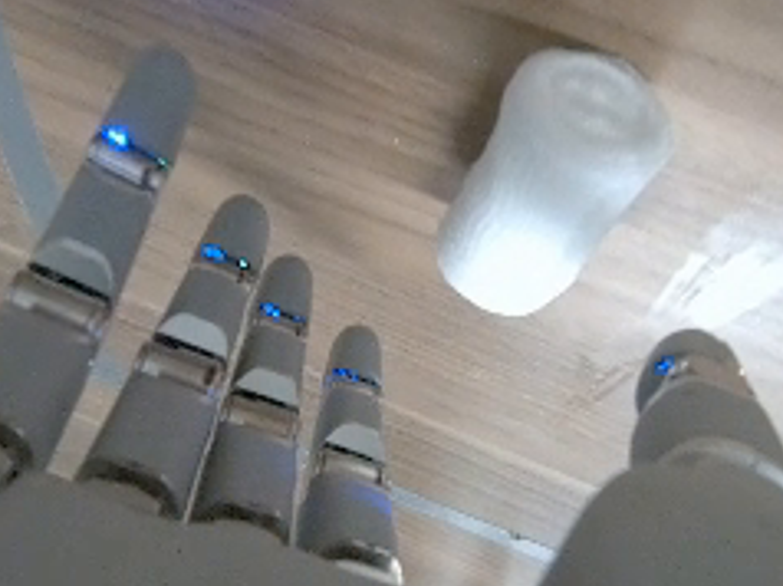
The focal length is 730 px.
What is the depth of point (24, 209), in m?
0.273
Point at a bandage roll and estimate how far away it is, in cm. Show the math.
Pixel: (551, 179)
Edge pixels: (489, 136), (610, 232)
Size in the image = sqrt((610 - 489)^2 + (232 - 136)^2) = 154 px
Actual size: about 3.0 cm
Distance from the camera = focal length * actual size / size in the image = 730 * 3.0 / 154 = 14.2 cm
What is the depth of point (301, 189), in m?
0.214
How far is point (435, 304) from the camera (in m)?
0.236
